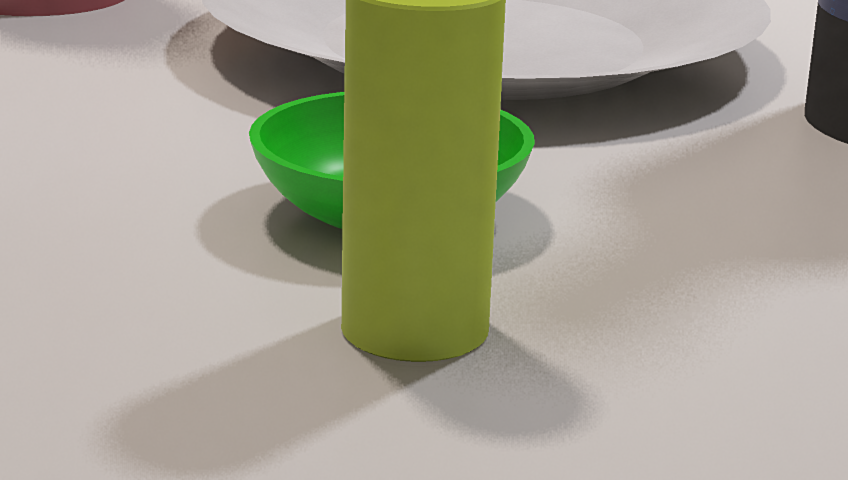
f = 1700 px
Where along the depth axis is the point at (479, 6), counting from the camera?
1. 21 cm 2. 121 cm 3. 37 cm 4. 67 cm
3
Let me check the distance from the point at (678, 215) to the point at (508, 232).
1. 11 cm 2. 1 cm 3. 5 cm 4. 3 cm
3
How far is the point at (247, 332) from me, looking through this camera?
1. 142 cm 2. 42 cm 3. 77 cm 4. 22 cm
2
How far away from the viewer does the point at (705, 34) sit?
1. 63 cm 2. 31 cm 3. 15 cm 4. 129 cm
1
